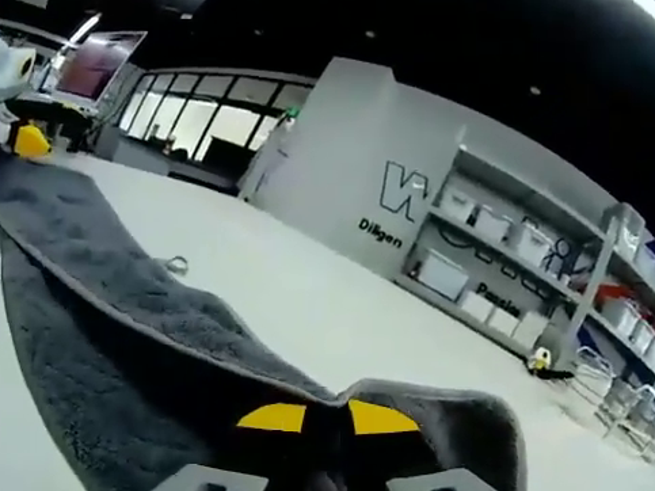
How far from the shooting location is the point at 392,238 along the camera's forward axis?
8.809 ft

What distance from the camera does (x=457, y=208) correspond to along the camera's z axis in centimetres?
206.3

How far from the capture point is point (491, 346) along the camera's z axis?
0.79m

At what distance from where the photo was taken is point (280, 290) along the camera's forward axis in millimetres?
368

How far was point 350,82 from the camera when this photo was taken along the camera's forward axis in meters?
2.79

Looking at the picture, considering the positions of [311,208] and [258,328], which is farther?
[311,208]

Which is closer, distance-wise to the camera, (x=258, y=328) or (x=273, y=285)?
(x=258, y=328)

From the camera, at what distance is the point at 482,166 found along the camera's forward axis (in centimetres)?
201.2

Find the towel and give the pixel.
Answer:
(115, 339)

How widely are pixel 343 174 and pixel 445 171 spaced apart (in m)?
1.01

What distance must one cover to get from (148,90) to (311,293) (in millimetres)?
6923

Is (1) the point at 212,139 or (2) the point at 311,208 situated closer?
(2) the point at 311,208

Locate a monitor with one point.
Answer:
(95,68)

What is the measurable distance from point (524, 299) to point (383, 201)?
5.466 ft

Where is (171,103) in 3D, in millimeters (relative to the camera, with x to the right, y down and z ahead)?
(-3056, -2905, 4598)

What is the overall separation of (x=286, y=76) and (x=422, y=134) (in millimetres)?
2372

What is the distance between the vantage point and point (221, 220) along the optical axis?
62.1 cm

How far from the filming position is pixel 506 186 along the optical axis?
208.6 centimetres

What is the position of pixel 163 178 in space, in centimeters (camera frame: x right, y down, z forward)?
(-55.3, -24.0, 84.4)
